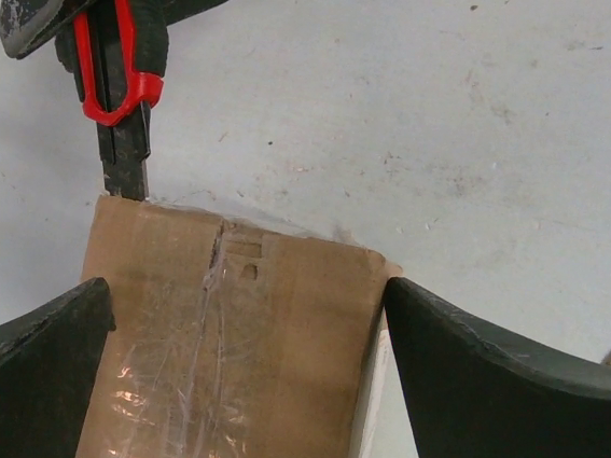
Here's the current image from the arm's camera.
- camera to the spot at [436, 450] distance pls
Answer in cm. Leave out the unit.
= 11.2
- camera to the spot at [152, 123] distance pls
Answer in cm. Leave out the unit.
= 29.5
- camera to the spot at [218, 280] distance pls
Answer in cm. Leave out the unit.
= 14.4
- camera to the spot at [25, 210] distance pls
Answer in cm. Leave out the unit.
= 32.2
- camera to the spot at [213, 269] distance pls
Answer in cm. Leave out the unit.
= 14.5
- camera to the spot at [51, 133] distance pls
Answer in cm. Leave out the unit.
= 32.2
